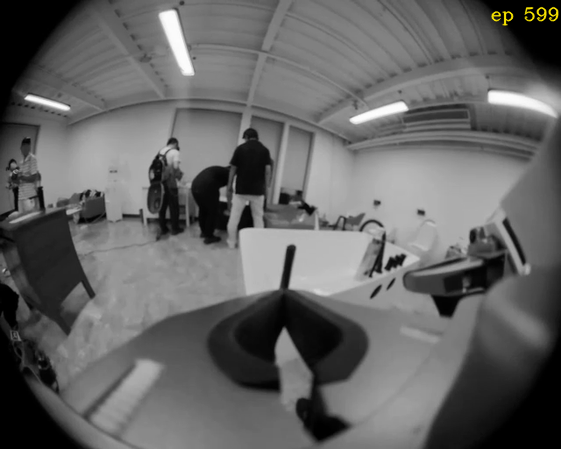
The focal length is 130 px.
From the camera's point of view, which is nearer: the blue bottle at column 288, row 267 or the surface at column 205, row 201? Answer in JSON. {"answer": "blue bottle at column 288, row 267"}
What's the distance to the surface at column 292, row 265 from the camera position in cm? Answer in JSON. {"answer_cm": 36.3}
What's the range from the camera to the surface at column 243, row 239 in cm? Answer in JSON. {"answer_cm": 81.3}
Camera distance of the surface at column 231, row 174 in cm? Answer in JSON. {"answer_cm": 150.9}
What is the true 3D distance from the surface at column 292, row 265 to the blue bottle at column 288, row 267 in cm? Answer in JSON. {"answer_cm": 1.1}
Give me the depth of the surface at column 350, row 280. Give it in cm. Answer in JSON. {"answer_cm": 52.8}
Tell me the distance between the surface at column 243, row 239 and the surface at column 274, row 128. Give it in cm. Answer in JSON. {"answer_cm": 322.0}
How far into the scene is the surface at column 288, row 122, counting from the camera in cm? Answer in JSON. {"answer_cm": 278.7}
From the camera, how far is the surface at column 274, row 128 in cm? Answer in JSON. {"answer_cm": 285.4}
